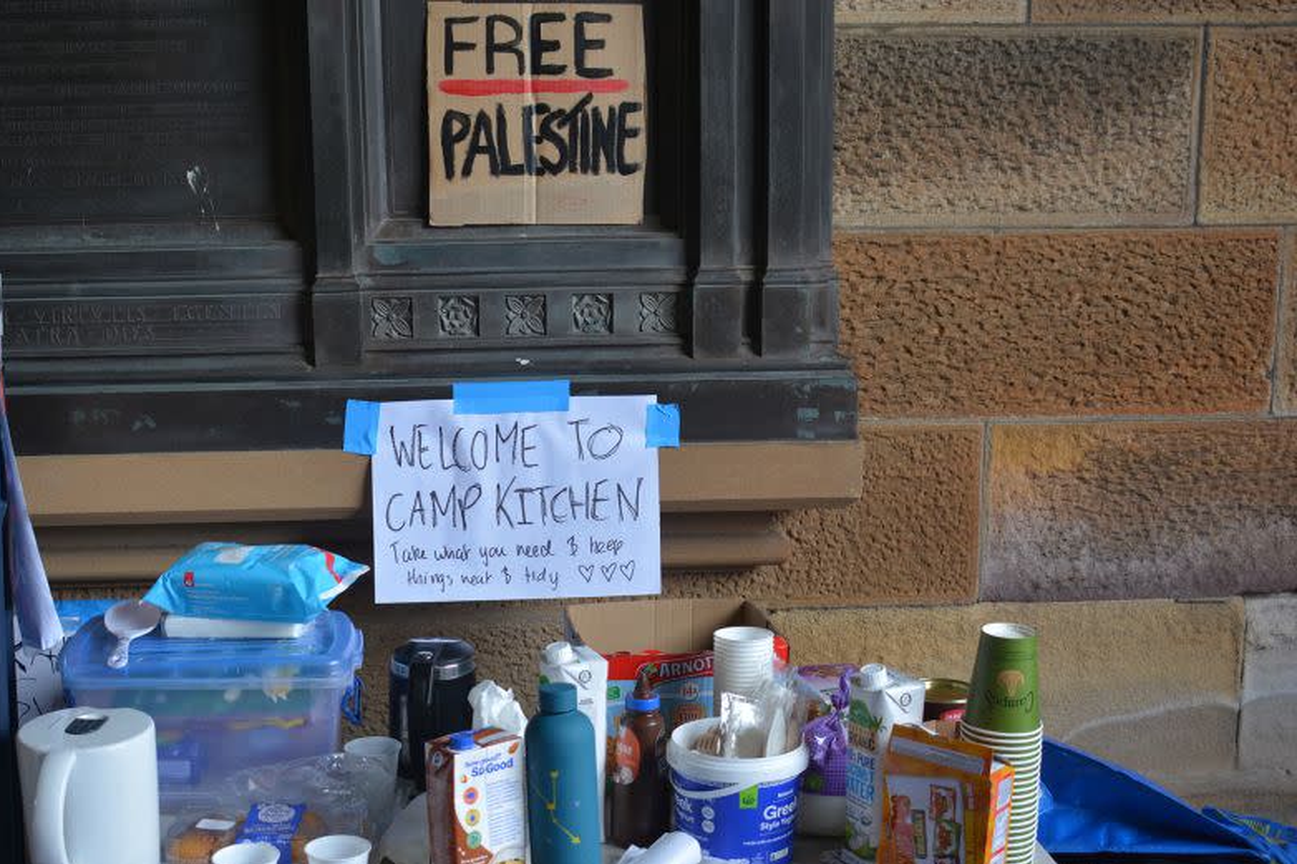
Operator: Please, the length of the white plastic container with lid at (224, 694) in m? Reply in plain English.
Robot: Somewhere around 0.36 metres.
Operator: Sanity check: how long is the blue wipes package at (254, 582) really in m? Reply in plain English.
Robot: I'd guess 0.27 metres.
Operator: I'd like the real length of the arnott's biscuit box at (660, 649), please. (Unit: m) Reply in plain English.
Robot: around 0.31 metres
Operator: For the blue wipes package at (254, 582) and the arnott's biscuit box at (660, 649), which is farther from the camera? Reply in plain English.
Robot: I'd go with the arnott's biscuit box.
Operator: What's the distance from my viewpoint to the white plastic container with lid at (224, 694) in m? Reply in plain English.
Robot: Looks like 2.36 metres.
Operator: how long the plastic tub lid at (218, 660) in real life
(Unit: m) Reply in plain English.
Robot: Around 0.37 metres, longest side.
